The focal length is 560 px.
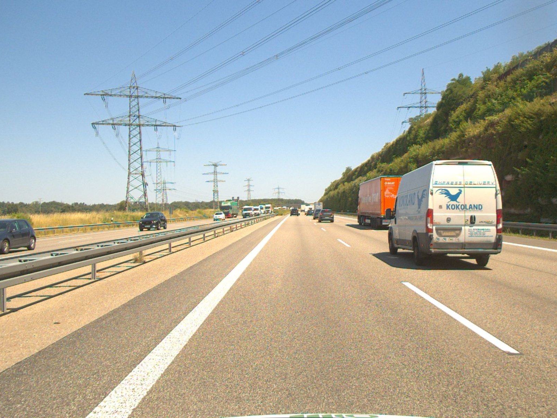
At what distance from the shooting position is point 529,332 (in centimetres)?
694

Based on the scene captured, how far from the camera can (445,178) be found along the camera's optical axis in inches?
521

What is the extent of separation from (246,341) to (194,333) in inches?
31.8

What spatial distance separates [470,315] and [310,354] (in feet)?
10.6

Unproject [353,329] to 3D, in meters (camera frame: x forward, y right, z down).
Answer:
(7.32, 0.98, 1.50)

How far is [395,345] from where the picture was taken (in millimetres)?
6445

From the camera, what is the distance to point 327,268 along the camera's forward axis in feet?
49.0

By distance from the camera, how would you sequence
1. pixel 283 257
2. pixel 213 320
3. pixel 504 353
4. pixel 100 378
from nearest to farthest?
pixel 100 378 < pixel 504 353 < pixel 213 320 < pixel 283 257

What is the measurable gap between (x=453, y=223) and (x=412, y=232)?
3.22 m

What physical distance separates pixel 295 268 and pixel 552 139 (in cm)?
2875

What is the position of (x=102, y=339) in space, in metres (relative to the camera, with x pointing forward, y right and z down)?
(6.76, -2.07, 1.47)

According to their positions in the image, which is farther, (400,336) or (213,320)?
(213,320)

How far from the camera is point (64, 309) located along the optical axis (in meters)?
8.92

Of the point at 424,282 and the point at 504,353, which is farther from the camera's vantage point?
the point at 424,282

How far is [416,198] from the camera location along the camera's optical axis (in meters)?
15.9

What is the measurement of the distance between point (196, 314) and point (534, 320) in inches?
189

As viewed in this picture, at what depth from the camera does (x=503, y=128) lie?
147 feet

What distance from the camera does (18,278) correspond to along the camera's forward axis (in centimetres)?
863

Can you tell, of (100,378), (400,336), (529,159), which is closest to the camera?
(100,378)

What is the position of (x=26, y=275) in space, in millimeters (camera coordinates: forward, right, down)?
(8871, -3888, 973)

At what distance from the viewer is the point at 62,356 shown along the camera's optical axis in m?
5.94

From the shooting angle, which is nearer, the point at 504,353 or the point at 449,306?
the point at 504,353

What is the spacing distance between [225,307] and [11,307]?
3519 mm
